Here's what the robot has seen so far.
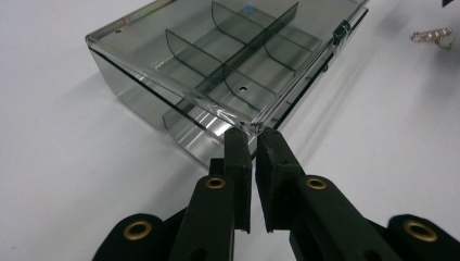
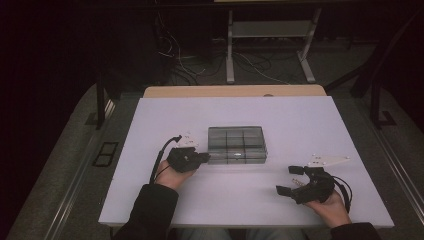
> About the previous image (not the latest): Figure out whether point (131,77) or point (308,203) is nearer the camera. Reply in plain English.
Point (308,203) sits closer.
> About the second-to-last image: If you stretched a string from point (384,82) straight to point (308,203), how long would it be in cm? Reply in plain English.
About 20.8cm, straight-line.
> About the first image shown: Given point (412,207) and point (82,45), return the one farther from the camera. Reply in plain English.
It's point (82,45).
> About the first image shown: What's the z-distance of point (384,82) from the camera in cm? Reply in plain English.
The camera is 21.8cm from point (384,82).
